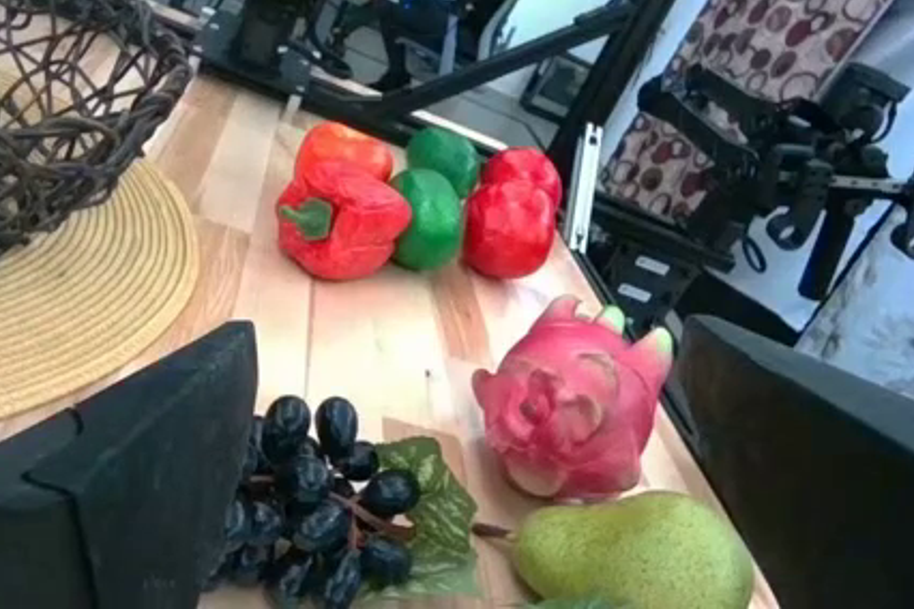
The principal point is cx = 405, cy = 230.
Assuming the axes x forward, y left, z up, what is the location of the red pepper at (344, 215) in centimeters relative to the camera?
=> (45.2, 4.0, 1.0)
